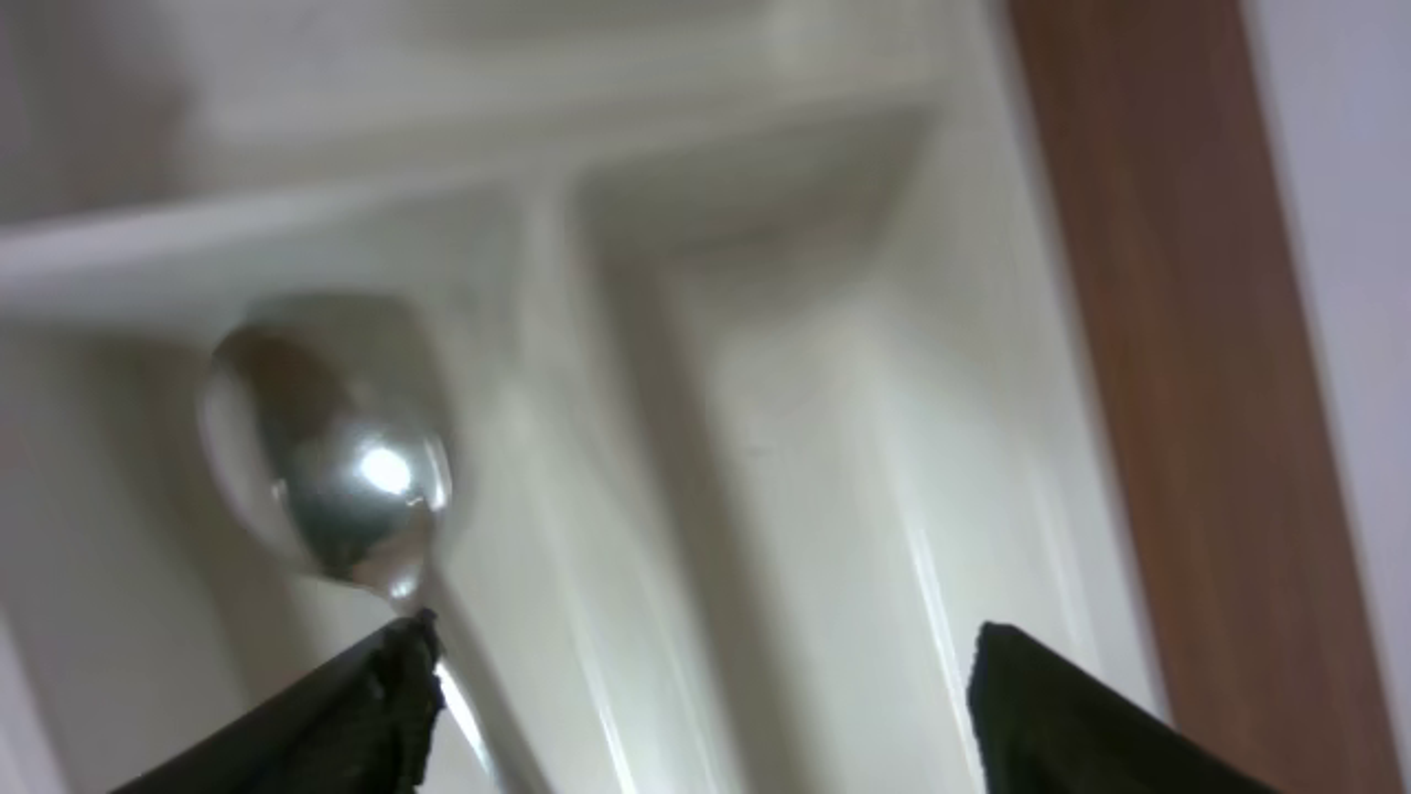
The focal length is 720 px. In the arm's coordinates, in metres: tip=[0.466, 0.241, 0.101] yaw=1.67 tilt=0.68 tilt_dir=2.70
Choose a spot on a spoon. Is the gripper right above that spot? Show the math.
Spoon: pixel (331, 464)
Where the gripper would land: (549, 574)
Gap right in the picture ~ -0.054 m
Gap up in the picture ~ 0.027 m
Picture right, in the arm's axes = (cos(yaw), sin(yaw)) = (cos(1.67), sin(1.67)) = (-0.099, 0.995)
Picture up, in the arm's axes = (-sin(yaw), cos(yaw)) = (-0.995, -0.099)
Move = gap right * picture right + gap up * picture up = -0.054 * (-0.099, 0.995) + 0.027 * (-0.995, -0.099) = (-0.022, -0.056) m
Goal = tip + move = (0.466, 0.241) + (-0.022, -0.056) = (0.444, 0.185) m
Distance to move = sqrt((-0.022)**2 + (-0.056)**2) = 0.060 m
Lined up (within 0.02 m)? 0.060 >= 0.02, so no
